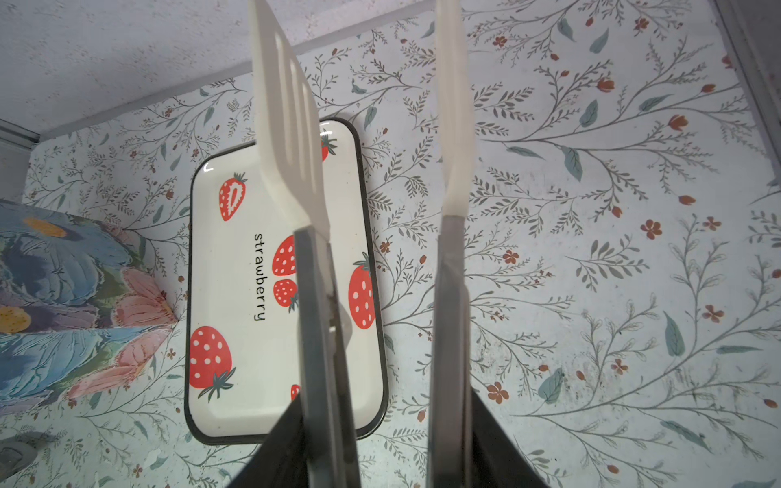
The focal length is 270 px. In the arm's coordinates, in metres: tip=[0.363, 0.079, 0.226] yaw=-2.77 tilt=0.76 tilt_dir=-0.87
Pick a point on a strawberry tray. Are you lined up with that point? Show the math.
Strawberry tray: pixel (242, 312)
Going straight down, the gripper lands at: (385, 393)
Gap right in the image: about -0.255 m
Gap up in the image: about 0.023 m
Image right, in the arm's axes = (cos(yaw), sin(yaw)) = (cos(-2.77), sin(-2.77)) = (-0.932, -0.363)
Image up, in the arm's axes = (-sin(yaw), cos(yaw)) = (0.363, -0.932)
Move = gap right * image right + gap up * image up = -0.255 * (-0.932, -0.363) + 0.023 * (0.363, -0.932) = (0.246, 0.071) m
Target = tip + move = (0.363, 0.079) + (0.246, 0.071) = (0.609, 0.150) m
Length of the move = sqrt(0.246^2 + 0.071^2) = 0.256 m
Lined up (within 0.02 m)? 0.256 >= 0.02, so no
